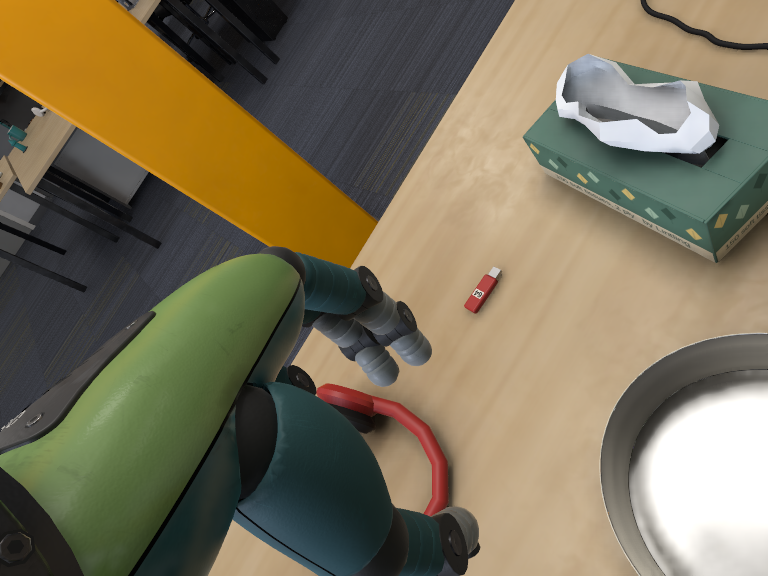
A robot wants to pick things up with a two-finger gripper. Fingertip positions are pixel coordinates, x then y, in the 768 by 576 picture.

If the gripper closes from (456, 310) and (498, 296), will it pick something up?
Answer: No

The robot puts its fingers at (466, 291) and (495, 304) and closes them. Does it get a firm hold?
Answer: Yes

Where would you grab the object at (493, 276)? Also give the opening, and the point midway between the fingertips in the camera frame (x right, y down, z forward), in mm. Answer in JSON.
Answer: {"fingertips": [[473, 284], [497, 297]], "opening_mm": 40, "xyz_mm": [120, 4, 582]}

